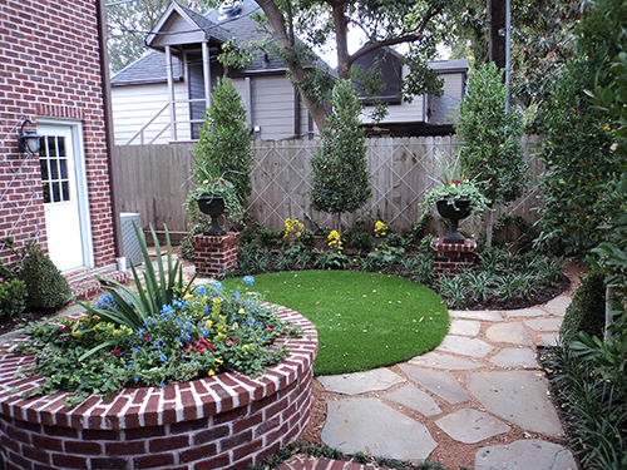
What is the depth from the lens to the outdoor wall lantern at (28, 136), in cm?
502.3
